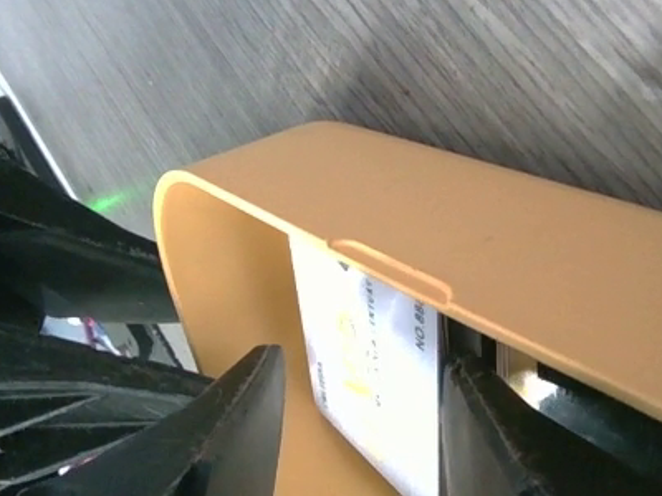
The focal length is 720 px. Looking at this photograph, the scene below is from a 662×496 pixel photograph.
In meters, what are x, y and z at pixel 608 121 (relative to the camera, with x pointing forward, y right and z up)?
(0.109, 0.043, 0.020)

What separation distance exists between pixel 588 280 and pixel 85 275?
0.146 metres

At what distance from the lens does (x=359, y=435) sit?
0.185m

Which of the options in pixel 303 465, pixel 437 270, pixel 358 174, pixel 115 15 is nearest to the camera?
pixel 437 270

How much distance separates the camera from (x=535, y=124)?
0.397 ft

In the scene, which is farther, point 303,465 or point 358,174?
point 303,465

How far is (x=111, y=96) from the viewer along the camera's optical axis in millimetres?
305

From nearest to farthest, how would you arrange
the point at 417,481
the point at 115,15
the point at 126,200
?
the point at 417,481, the point at 115,15, the point at 126,200

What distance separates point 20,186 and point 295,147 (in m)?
0.083

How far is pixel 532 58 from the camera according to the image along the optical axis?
0.380 ft

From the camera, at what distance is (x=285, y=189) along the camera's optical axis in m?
0.132

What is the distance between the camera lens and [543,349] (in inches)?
3.33

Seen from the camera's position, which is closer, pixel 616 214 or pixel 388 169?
pixel 616 214

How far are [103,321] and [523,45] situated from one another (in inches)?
6.19

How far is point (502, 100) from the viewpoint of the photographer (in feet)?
0.411

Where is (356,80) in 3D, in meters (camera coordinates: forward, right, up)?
(0.159, 0.006, 0.037)

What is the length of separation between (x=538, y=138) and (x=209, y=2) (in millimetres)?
115

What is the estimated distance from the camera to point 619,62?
0.103m

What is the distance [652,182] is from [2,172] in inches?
6.13

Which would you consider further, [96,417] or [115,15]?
[115,15]

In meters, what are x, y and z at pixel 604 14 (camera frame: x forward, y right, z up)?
(0.102, 0.040, 0.034)

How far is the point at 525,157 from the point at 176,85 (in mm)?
151

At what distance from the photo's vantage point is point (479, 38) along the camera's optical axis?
0.124m
